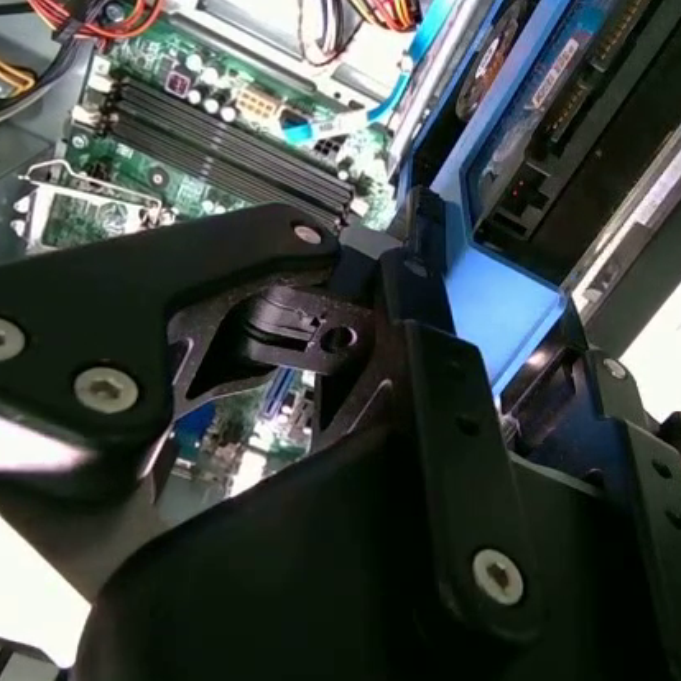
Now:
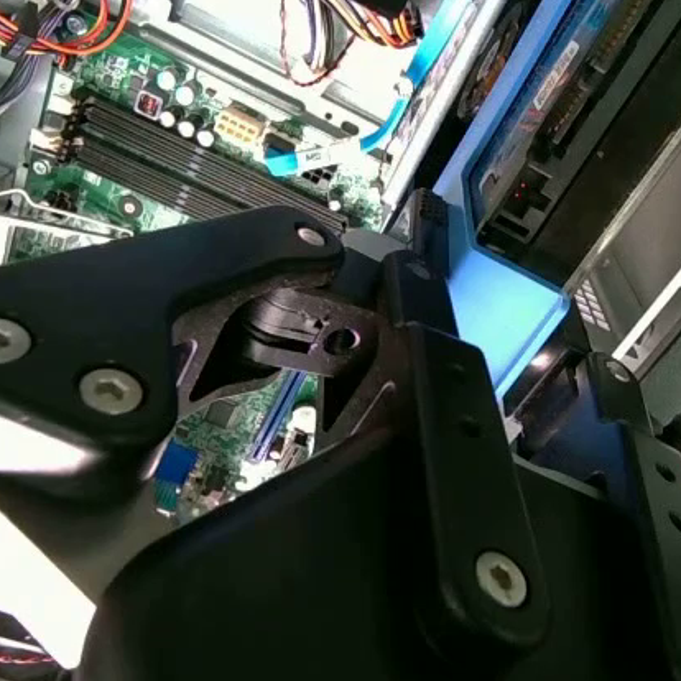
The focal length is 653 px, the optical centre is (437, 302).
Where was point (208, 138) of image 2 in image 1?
[230, 114]
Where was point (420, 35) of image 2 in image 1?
[419, 21]
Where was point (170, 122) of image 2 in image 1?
[196, 100]
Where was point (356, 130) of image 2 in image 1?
[362, 106]
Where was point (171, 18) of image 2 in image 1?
[198, 8]
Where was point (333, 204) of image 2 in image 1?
[341, 174]
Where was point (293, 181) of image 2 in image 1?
[306, 154]
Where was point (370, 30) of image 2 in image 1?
[377, 16]
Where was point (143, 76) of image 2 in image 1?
[173, 58]
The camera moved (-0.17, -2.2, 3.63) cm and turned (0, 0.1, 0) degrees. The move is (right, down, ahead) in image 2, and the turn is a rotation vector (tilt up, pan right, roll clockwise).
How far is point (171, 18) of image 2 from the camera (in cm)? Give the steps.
Same point in image 1: (198, 8)
Lens distortion: small
With the camera's turn undone = (198, 8) rotated by (0, -0.1, 0) degrees = (197, 8)
Disparity in x = 197 - 171 = 26 px
Pixels from centre = 197 - 437 = -240 px
Depth = (focal length * move right - pixels from centre * move ahead) / disparity = (653 * (-0.17) - (-240) * 3.63) / 26 = (-111.01 - (-871.2)) / 26 = 760.19 / 26 = 29.2 cm
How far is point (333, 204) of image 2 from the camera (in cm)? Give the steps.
Same point in image 1: (341, 174)
Lens distortion: small
With the camera's turn undone = (341, 174) rotated by (0, -0.1, 0) degrees = (340, 174)
Disparity in y = 174 - 204 = -30 px
Pixels from centre = 174 - 302 = -128 px
Depth = (focal length * move down - pixels from centre * move ahead) / disparity = (653 * (-2.2) - (-128) * 3.63) / (-30) = (-1436.6 - (-464.64)) / (-30) = -971.96 / (-30) = 32.4 cm
